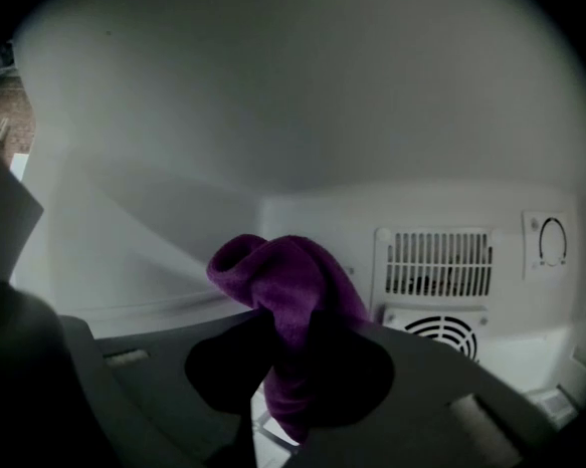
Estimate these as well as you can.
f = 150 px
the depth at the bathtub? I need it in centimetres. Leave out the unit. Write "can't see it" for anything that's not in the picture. can't see it
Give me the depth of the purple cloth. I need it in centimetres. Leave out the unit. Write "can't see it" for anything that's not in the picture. 6.8
